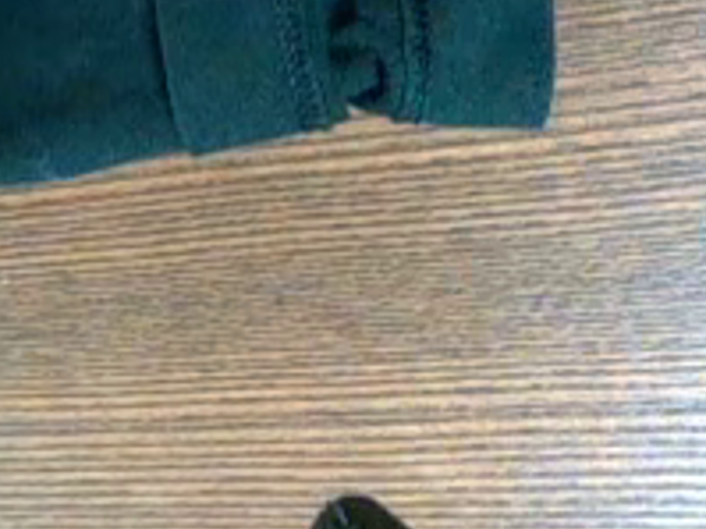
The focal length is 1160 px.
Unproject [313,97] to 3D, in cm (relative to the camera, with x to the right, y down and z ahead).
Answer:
(-0.7, -2.8, 19.3)

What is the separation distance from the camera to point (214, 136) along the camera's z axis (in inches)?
7.86

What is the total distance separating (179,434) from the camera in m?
0.217

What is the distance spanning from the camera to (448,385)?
8.28 inches

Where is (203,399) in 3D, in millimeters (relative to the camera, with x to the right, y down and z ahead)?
(-28, 25, 215)

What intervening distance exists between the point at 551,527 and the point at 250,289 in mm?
64

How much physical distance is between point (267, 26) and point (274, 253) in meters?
0.041

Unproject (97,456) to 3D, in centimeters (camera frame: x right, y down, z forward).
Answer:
(-4.9, 3.7, 22.0)

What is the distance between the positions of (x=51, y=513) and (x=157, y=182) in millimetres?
69

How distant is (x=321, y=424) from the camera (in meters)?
0.214

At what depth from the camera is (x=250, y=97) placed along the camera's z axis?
19.6cm

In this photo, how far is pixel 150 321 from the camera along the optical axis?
0.213 metres

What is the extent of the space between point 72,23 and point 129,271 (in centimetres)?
4.7

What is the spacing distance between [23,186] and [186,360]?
0.044 m

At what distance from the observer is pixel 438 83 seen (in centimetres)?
19.4

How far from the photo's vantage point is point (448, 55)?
0.628 feet

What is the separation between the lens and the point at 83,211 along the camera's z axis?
0.210 meters
